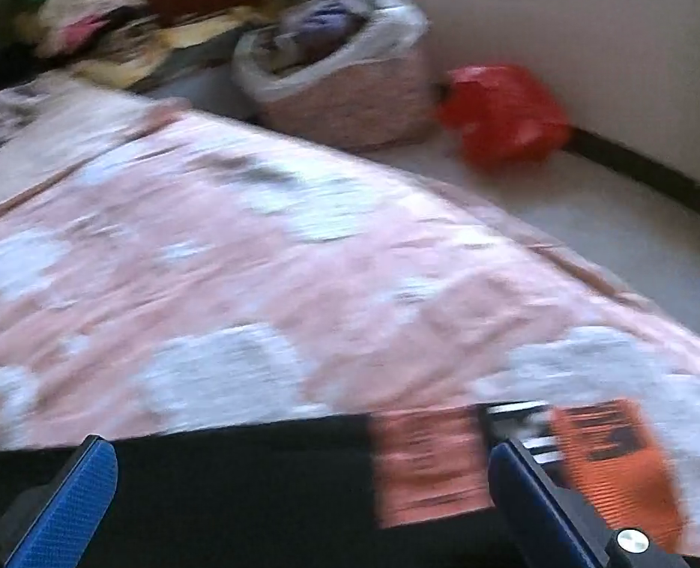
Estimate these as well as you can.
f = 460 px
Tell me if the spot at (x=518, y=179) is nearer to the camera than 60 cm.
no
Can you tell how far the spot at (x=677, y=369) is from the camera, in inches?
roughly 7.5 in
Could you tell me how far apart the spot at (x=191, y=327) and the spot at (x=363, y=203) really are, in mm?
roughly 148 mm
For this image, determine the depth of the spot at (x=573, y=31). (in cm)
roughly 109.0 cm
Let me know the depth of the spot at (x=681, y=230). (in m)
roughly 1.032 m
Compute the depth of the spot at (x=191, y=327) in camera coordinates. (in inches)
roughly 9.7 in
